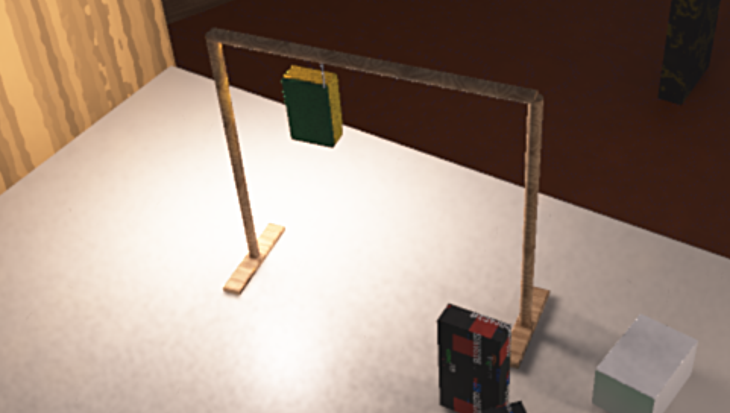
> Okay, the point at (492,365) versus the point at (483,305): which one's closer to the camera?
the point at (492,365)
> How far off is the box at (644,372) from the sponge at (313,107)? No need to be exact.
0.6 m
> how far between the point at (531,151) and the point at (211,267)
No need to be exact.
0.6 m
